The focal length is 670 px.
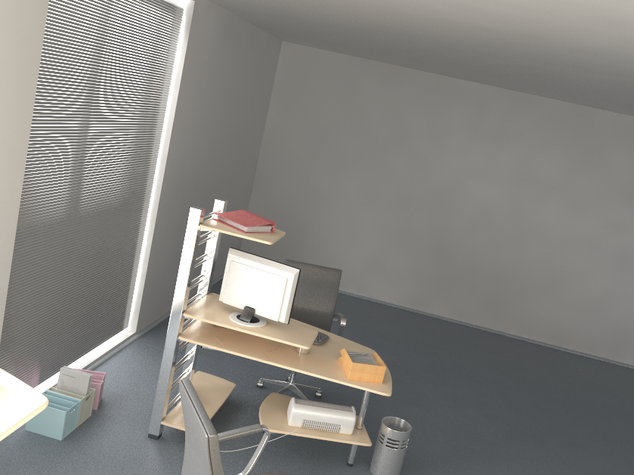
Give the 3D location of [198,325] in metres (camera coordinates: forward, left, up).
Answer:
(4.57, 0.80, -0.59)

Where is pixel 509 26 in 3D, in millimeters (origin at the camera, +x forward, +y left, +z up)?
(3650, -1065, 1165)

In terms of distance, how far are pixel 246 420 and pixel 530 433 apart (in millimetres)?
2516

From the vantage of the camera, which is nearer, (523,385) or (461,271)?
(523,385)

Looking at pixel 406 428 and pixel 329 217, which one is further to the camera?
pixel 329 217

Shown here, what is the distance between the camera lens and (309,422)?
4400mm

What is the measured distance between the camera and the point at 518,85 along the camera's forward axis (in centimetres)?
721

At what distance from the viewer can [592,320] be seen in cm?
831

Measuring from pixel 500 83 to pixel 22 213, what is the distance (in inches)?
212

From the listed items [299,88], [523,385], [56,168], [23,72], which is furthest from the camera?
[299,88]

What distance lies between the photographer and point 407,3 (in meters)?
3.64

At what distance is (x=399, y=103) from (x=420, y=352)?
3095mm

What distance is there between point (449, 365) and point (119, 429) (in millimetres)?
3696

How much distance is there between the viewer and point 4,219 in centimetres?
366

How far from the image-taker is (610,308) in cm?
824

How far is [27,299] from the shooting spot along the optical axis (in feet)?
13.9

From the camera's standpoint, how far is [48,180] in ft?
13.5

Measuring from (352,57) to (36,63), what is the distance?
207 inches

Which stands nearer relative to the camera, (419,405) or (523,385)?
(419,405)

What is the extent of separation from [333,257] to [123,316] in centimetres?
351

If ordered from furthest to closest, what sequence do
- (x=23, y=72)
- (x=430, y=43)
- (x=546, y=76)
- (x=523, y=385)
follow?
(x=523, y=385), (x=546, y=76), (x=430, y=43), (x=23, y=72)

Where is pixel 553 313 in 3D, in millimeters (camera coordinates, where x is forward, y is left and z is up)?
(8377, -2970, -948)

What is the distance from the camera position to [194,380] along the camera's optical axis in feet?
16.7
